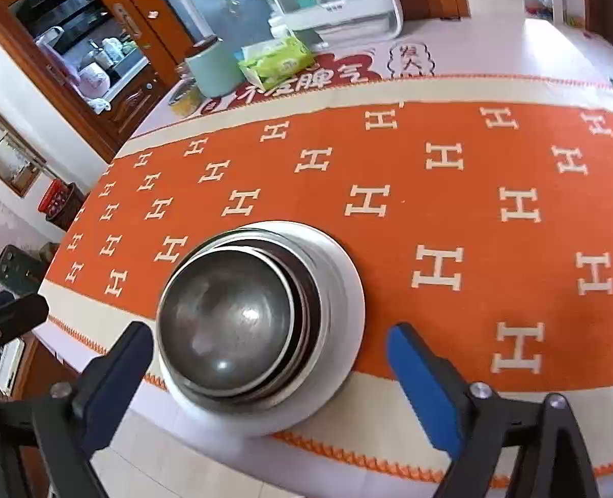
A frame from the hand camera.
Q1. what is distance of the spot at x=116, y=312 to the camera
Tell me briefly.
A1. Around 0.385 metres.

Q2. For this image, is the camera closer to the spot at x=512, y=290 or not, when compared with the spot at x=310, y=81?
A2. yes

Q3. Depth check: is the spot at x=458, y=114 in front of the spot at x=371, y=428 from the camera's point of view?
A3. no

